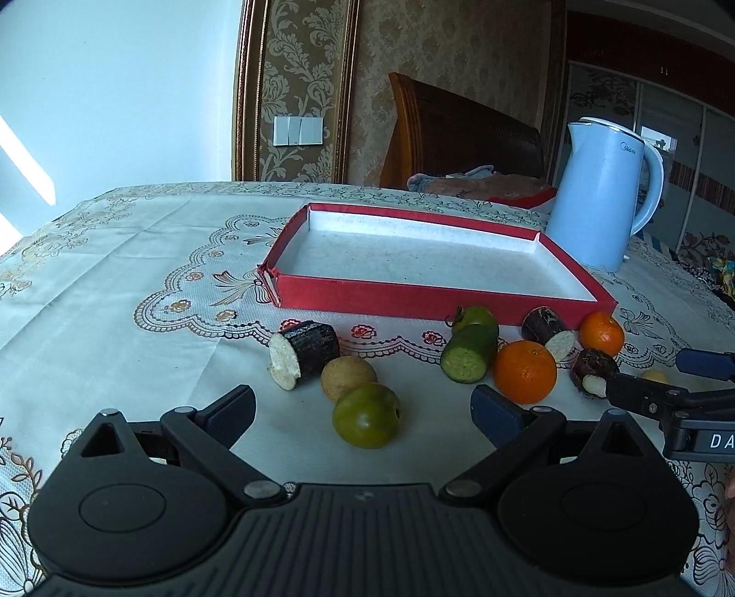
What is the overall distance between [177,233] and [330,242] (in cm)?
19.8

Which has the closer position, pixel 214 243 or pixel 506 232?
pixel 214 243

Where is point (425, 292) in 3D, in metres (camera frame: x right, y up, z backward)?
(0.045, 0.010, -0.251)

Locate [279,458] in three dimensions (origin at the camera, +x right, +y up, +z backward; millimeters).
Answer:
(-41, -74, -152)

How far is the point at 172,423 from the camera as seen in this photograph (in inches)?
3.19

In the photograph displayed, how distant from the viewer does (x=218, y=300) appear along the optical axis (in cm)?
26.7

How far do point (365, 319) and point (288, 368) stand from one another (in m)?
0.089

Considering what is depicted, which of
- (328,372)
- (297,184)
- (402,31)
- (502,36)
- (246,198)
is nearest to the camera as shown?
(328,372)

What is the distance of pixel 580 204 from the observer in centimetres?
43.5

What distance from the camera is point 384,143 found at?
4.130ft

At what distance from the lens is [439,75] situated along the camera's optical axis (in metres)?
1.303

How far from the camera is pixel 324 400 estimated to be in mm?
191

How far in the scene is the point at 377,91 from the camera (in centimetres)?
111.6

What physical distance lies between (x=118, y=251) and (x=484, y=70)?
1983mm

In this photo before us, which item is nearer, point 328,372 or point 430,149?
point 328,372

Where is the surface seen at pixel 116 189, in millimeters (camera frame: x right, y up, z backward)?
(-571, 267, -608)

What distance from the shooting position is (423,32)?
1110 millimetres

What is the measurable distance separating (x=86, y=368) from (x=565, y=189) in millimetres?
626

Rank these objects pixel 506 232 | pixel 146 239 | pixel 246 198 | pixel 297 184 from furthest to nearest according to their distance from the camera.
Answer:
1. pixel 297 184
2. pixel 246 198
3. pixel 506 232
4. pixel 146 239

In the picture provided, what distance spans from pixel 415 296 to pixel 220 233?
27.0cm

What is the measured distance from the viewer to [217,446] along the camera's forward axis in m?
0.074

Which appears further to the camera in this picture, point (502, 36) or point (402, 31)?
point (502, 36)

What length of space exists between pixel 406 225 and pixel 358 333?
212 millimetres
